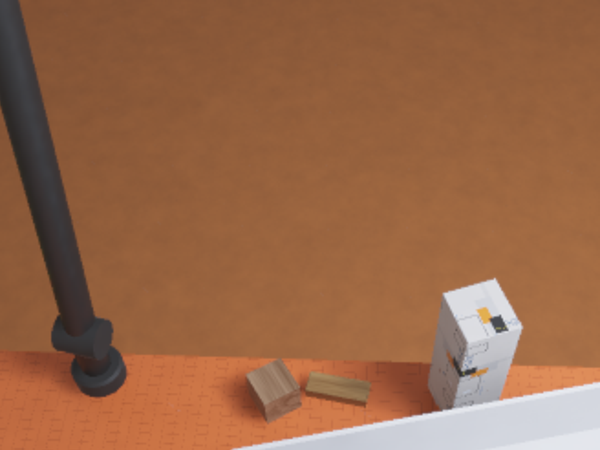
Question: Checking: how far is the block at (337, 388) from my camera right now? Reply in plain English.
Answer: It's 1.09 m away.

Question: Kindly provide the distance between point (584, 143) and the block at (337, 388). Reply in plain English.
Answer: Close to 1.64 m.

Question: How far are point (117, 205) and point (383, 337) from each other? Reply in plain English.
Answer: 0.85 m

Question: Between point (589, 377) and point (584, 143), which is further from where the shot was taken? Reply in plain English.
Answer: Farther: point (584, 143)

